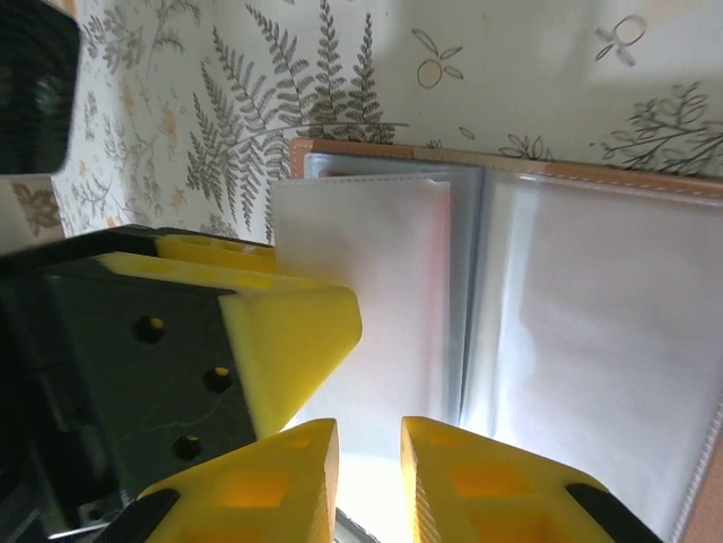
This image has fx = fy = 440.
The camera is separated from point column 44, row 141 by 12 centimeters.
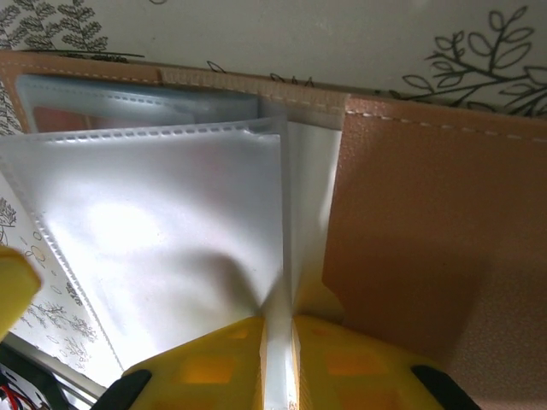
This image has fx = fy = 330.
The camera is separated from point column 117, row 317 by 13 centimeters.
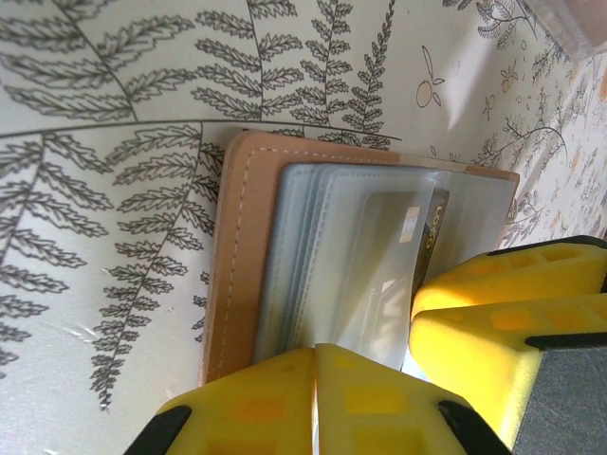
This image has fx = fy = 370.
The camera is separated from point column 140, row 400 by 8 centimeters.
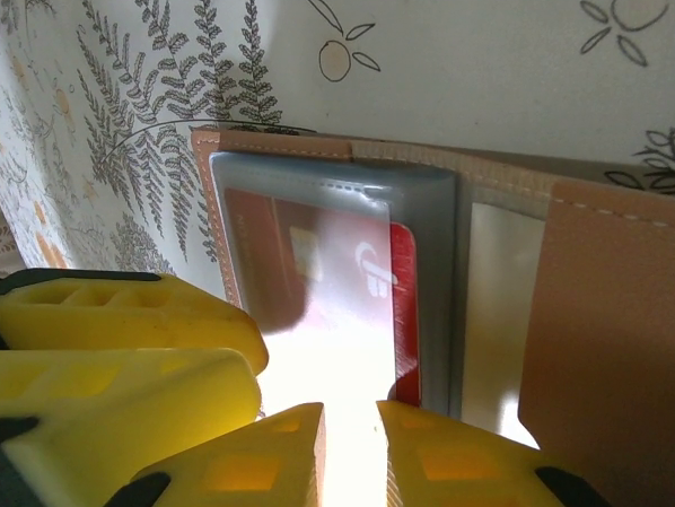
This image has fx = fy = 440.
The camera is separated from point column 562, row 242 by 6 centimeters.
